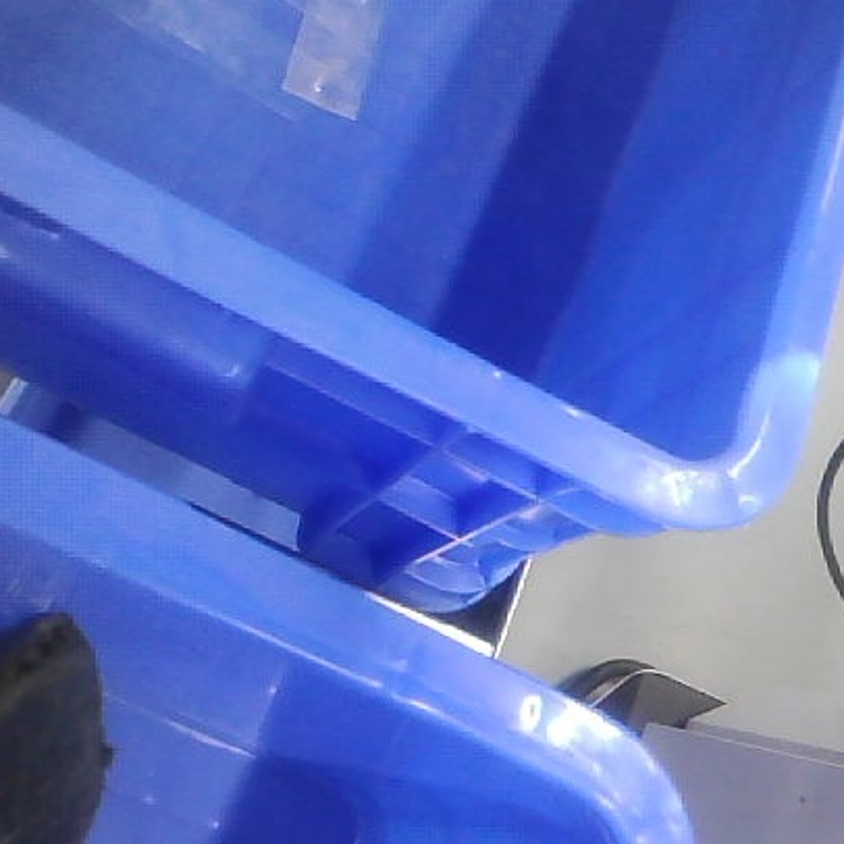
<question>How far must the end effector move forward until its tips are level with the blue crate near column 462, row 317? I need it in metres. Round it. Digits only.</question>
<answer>0.29</answer>
